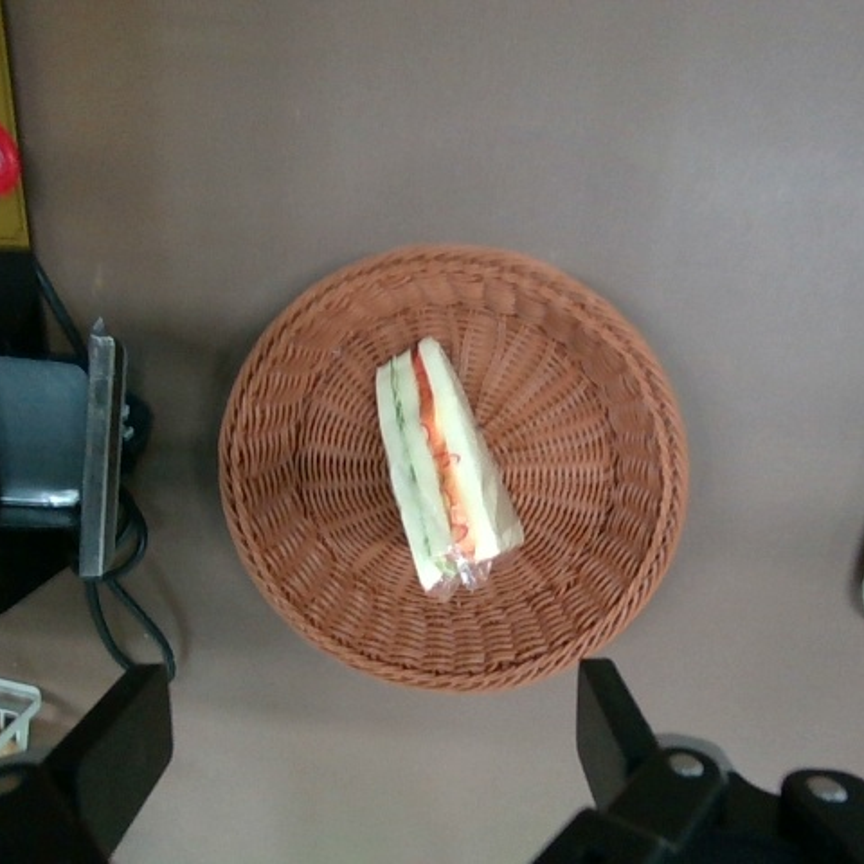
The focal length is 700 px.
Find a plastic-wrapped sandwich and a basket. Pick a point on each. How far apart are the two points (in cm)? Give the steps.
Plastic-wrapped sandwich: at (458, 517), depth ≈ 37.5 cm
Basket: at (571, 395), depth ≈ 45.5 cm
Gap in the image plane ≈ 10.2 cm
Depth gap = 45.5 - 37.5 = 8.0 cm
Total distance = sqrt(gap in the image plane^2 + depth gap^2) = sqrt(10.2^2 + 8.0^2) = 13.0 cm
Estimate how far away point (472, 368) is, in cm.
45.0
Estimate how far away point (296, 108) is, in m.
0.44
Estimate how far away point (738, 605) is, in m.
0.51
